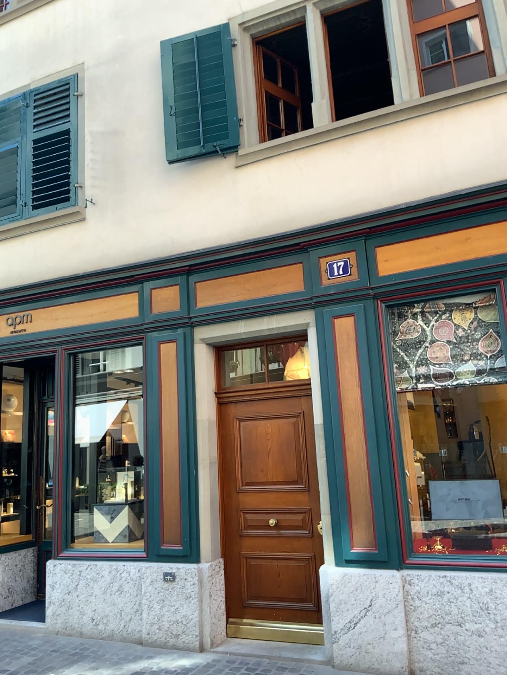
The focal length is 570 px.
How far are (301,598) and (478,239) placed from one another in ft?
10.8

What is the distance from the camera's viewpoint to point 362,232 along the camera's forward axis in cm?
472

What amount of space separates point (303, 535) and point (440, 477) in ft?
4.16

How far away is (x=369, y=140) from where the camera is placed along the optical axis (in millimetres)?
4863

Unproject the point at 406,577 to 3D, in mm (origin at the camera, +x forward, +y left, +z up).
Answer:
(4168, -1123, -1788)

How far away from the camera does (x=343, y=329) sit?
15.4 feet

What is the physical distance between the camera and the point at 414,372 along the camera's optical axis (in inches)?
180

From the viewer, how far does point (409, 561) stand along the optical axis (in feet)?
13.8

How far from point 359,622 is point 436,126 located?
3.96 metres

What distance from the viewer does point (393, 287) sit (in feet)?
15.1

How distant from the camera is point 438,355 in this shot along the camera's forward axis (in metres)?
4.53

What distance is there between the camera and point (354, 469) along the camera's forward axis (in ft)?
14.7

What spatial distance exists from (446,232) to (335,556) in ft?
8.84

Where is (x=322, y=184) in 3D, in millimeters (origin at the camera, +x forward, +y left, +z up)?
(4980, -597, 1334)

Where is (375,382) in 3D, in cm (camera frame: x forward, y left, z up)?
(454, -97, -38)

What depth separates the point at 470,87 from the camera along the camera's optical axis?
14.9 feet
